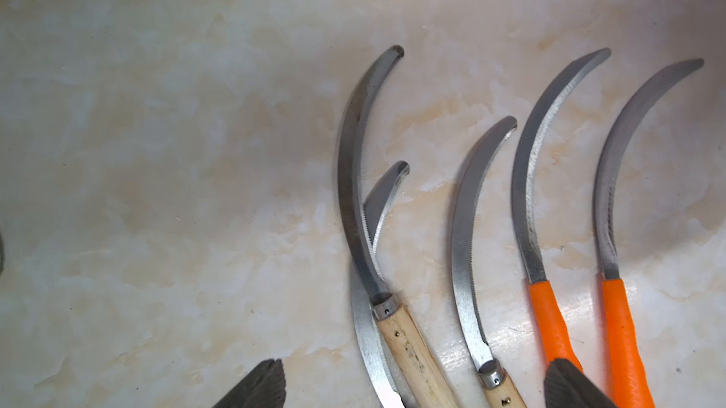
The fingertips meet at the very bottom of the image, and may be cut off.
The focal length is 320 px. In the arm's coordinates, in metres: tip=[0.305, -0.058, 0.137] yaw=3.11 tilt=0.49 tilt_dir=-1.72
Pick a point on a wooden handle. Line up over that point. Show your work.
Wooden handle: at (424, 376)
Going straight down, the gripper lands at: (399, 278)
Offset right in the image ≈ 0.015 m
Offset up in the image ≈ -0.053 m
Image right, in the arm's axes = (cos(yaw), sin(yaw)) = (cos(3.11), sin(3.11)) = (-1.000, 0.032)
Image up, in the arm's axes = (-sin(yaw), cos(yaw)) = (-0.032, -1.000)
Move = offset right × image right + offset up × image up = 0.015 × (-1.000, 0.032) + (-0.053) × (-0.032, -1.000) = (-0.013, 0.053) m
Goal = tip + move = (0.305, -0.058) + (-0.013, 0.053) = (0.292, -0.005) m
Length of the move = √((-0.013)² + 0.053²) = 0.055 m
Lined up before moving (within 0.02 m)? 0.055 ≥ 0.02, so no
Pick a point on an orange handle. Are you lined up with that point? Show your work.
Orange handle: at (633, 396)
Going straight down, the gripper lands at: (399, 278)
Offset right in the image ≈ 0.159 m
Offset up in the image ≈ -0.076 m
Image right, in the arm's axes = (cos(yaw), sin(yaw)) = (cos(3.11), sin(3.11)) = (-1.000, 0.032)
Image up, in the arm's axes = (-sin(yaw), cos(yaw)) = (-0.032, -1.000)
Move = offset right × image right + offset up × image up = 0.159 × (-1.000, 0.032) + (-0.076) × (-0.032, -1.000) = (-0.157, 0.081) m
Goal = tip + move = (0.305, -0.058) + (-0.157, 0.081) = (0.148, 0.023) m
Length of the move = √((-0.157)² + 0.081²) = 0.177 m
Lined up (within 0.02 m)? 0.177 ≥ 0.02, so no
